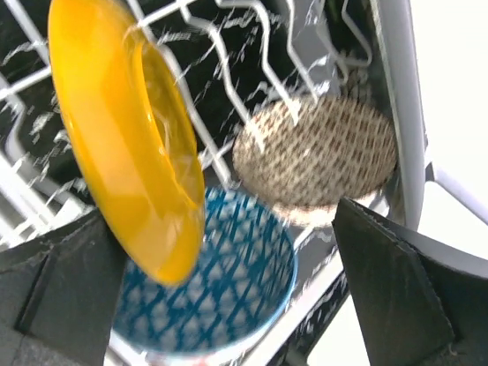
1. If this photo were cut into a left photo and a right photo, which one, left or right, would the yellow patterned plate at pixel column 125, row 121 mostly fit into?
left
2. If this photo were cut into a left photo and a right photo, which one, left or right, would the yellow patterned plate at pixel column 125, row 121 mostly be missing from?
right
